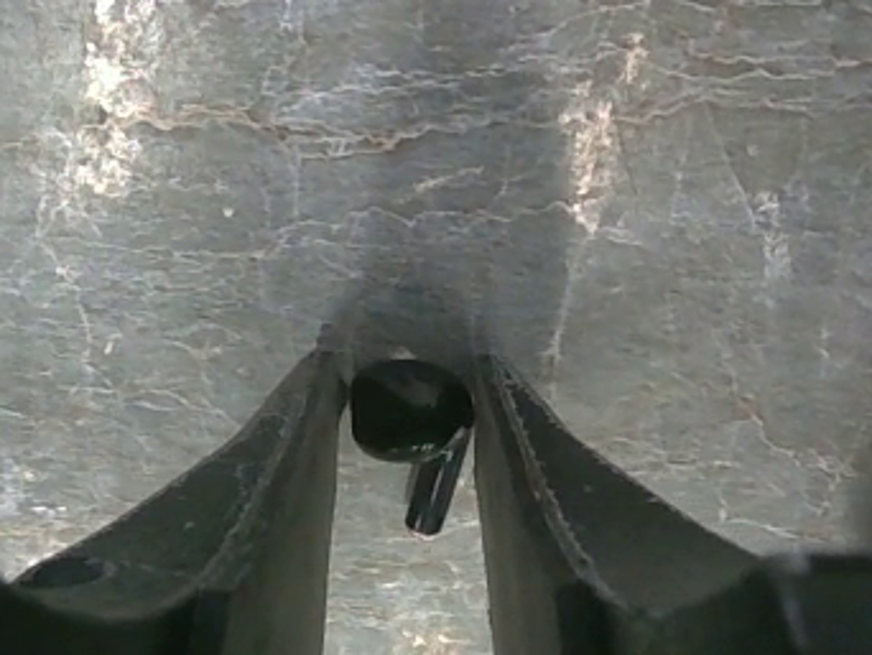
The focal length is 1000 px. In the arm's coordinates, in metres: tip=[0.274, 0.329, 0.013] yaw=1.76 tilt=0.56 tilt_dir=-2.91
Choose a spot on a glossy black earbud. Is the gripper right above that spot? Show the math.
Glossy black earbud: at (409, 403)
Going straight down, the gripper lands at: (405, 377)
Offset right in the picture ≈ 0.000 m
Offset up in the picture ≈ -0.003 m
Picture right, in the arm's axes = (cos(yaw), sin(yaw)) = (cos(1.76), sin(1.76)) = (-0.188, 0.982)
Picture up, in the arm's axes = (-sin(yaw), cos(yaw)) = (-0.982, -0.188)
Move = offset right × picture right + offset up × picture up = 0.000 × (-0.188, 0.982) + (-0.003) × (-0.982, -0.188) = (0.003, 0.001) m
New position = tip + move = (0.274, 0.329) + (0.003, 0.001) = (0.277, 0.330) m
Length of the move = √(0.003² + 0.001²) = 0.003 m
Lined up (within 0.02 m)? 0.003 < 0.02, so yes
